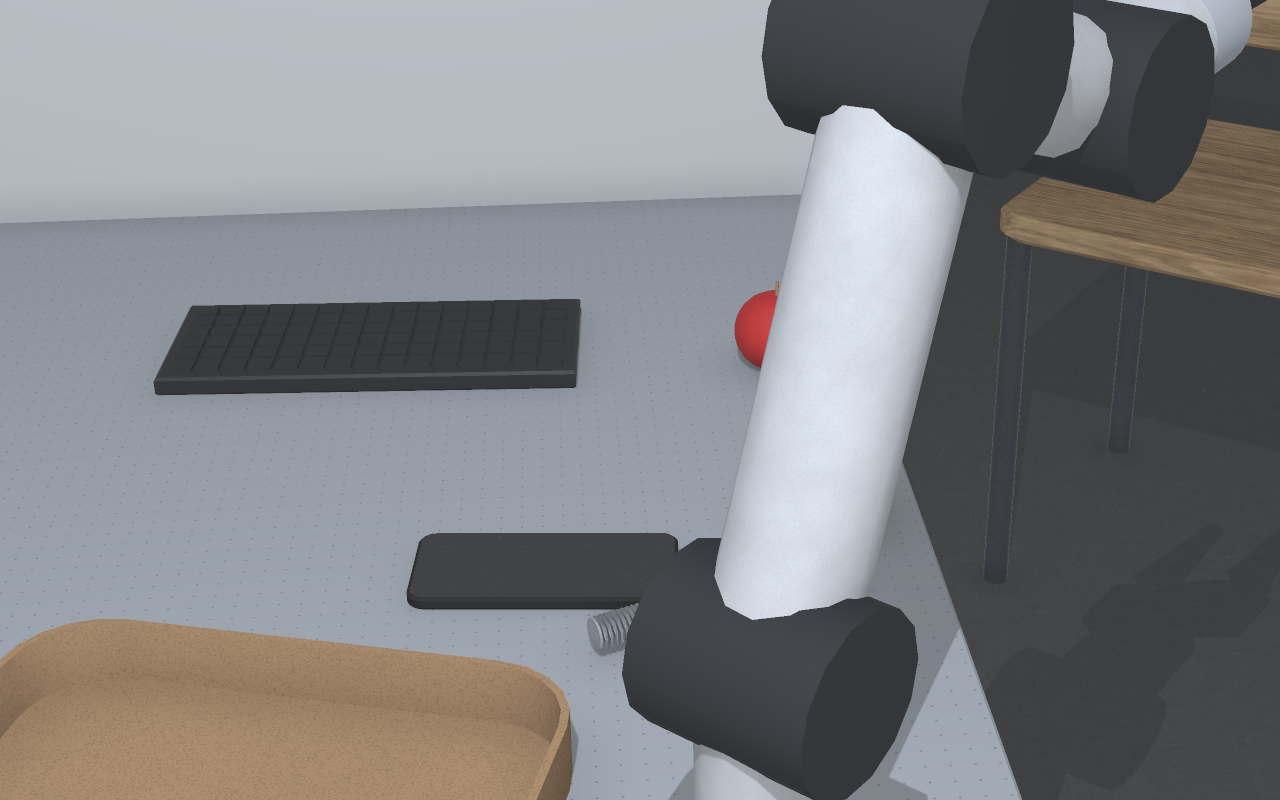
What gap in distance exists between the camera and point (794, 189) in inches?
68.43

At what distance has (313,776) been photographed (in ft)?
3.296

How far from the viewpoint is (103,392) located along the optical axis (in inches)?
55.63

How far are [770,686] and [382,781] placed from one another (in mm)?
313

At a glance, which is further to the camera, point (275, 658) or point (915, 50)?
point (275, 658)

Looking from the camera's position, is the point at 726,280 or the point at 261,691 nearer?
the point at 261,691

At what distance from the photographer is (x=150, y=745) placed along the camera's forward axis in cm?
103.1

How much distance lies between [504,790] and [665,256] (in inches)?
27.88

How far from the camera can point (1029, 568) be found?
232.7 centimetres

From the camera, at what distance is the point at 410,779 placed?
1.001 m

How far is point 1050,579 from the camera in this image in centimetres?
230.4

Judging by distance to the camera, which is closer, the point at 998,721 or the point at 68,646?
the point at 68,646

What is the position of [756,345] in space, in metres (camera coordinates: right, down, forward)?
(0.083, -0.039, 1.396)

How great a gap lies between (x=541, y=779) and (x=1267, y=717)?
4.353 feet

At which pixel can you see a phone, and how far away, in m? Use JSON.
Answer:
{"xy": [536, 570], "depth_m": 1.169}

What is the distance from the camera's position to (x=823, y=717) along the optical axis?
0.758 m

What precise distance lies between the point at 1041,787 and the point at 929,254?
1.318 meters

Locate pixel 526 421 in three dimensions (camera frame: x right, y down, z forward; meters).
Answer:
(-0.079, 0.015, 1.360)
